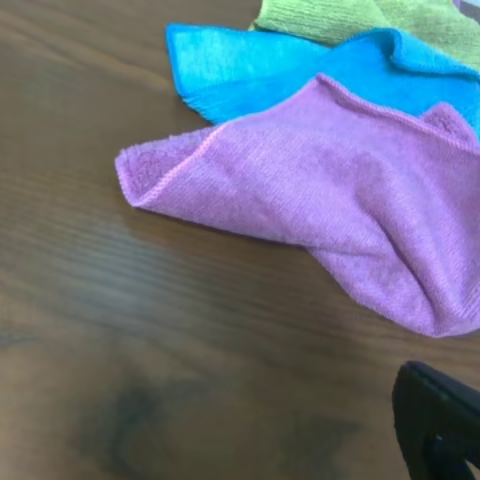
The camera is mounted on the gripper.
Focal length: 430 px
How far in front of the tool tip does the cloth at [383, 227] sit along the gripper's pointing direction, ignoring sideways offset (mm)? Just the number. 146
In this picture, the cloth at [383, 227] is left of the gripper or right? right
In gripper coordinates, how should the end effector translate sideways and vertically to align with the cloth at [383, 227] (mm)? 111 right; 21 down
